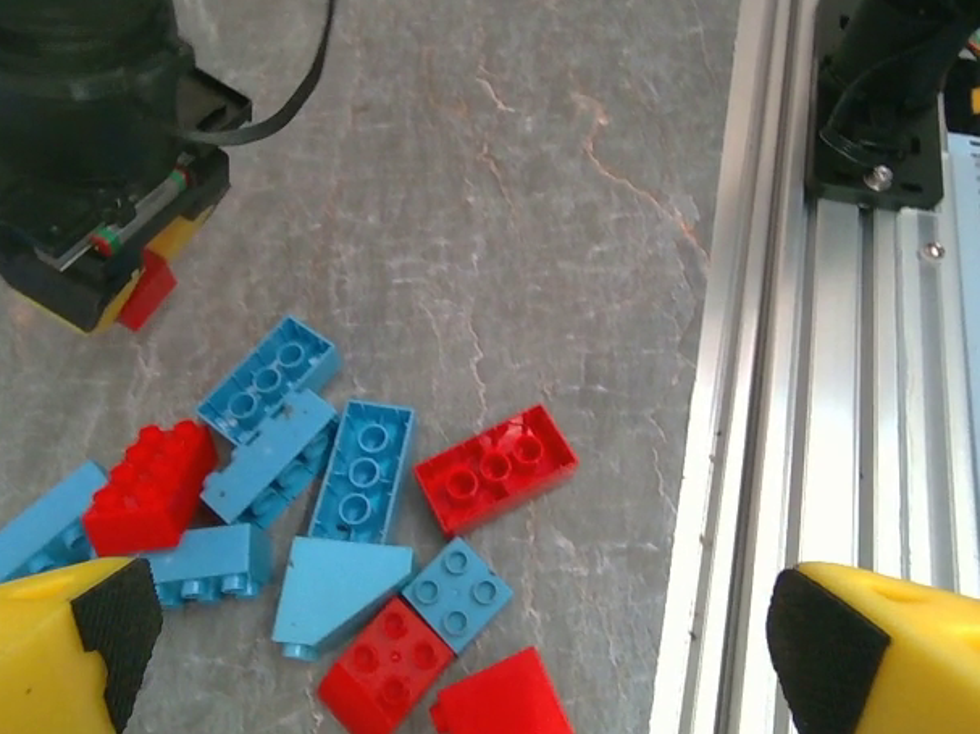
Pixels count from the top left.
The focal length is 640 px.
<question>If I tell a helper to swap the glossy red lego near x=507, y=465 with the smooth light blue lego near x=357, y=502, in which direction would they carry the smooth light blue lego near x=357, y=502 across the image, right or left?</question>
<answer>right</answer>
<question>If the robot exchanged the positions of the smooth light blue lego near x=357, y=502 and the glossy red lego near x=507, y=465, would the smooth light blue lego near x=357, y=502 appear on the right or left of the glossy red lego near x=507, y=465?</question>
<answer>right</answer>
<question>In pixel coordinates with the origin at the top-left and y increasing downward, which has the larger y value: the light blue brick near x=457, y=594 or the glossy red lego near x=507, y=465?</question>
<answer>the light blue brick</answer>
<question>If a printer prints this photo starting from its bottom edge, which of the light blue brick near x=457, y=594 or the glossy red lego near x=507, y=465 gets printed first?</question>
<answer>the light blue brick</answer>
